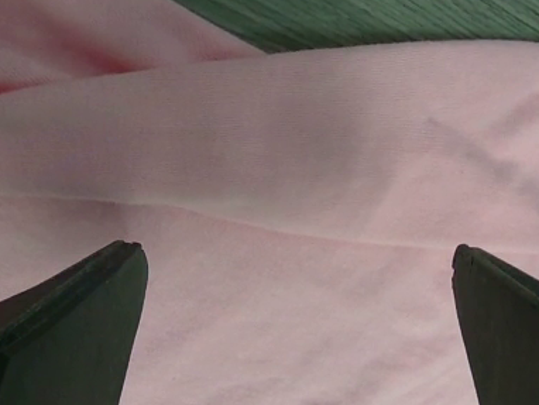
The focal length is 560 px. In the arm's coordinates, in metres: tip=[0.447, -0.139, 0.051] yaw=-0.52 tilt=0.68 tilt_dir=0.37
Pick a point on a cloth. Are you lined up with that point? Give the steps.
Cloth: at (50, 113)
Where the gripper would land if lowered vertically: (252, 212)
Error right in the picture ~ -0.053 m
Error up in the picture ~ 0.039 m
Picture right, in the arm's axes = (cos(yaw), sin(yaw)) = (cos(-0.52), sin(-0.52)) = (0.868, -0.497)
Picture up, in the arm's axes = (-sin(yaw), cos(yaw)) = (0.497, 0.868)
Move = error right * picture right + error up * picture up = -0.053 * (0.868, -0.497) + 0.039 * (0.497, 0.868) = (-0.027, 0.060) m
Target = tip + move = (0.447, -0.139) + (-0.027, 0.060) = (0.420, -0.079) m
Length of the move = sqrt((-0.027)**2 + 0.060**2) = 0.066 m
Lined up (within 0.02 m)? 0.066 >= 0.02, so no
